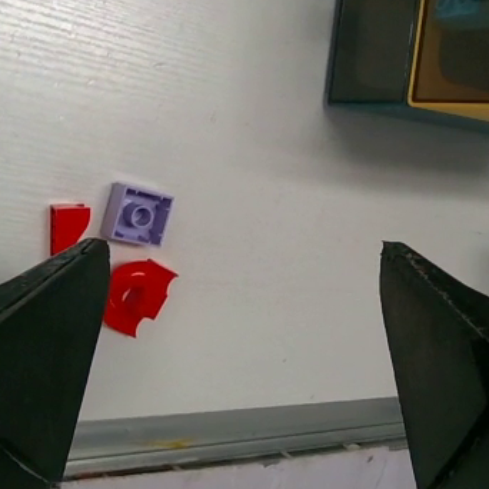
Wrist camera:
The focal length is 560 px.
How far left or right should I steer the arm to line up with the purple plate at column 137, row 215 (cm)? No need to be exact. left: 7
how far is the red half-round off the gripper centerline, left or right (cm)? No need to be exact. left: 7
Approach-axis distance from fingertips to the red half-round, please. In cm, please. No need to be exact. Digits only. 9
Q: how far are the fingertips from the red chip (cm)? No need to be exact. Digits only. 19
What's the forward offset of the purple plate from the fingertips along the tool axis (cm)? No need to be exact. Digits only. 12
